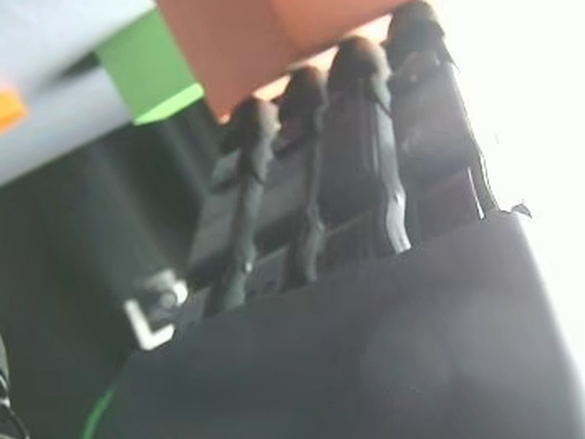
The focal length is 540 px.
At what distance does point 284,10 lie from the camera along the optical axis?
0.158 m

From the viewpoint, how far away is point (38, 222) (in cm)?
79.6

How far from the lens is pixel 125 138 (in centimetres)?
86.2

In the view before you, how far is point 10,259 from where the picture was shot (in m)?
0.777

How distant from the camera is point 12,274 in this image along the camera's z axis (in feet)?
2.549

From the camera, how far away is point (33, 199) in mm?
796

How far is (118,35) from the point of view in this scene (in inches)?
15.67

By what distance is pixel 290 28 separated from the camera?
0.521 feet

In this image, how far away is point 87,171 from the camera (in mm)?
832
